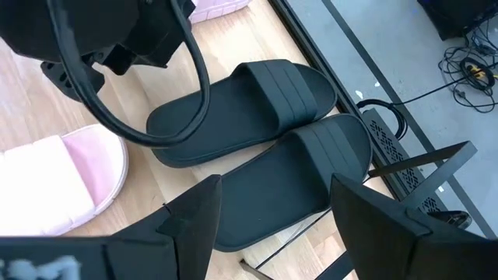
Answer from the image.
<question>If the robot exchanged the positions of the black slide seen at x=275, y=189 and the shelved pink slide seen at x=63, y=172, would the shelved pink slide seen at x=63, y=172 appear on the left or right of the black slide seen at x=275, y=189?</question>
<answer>right</answer>
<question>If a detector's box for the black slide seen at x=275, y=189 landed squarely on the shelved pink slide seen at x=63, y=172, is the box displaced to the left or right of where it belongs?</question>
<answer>left</answer>
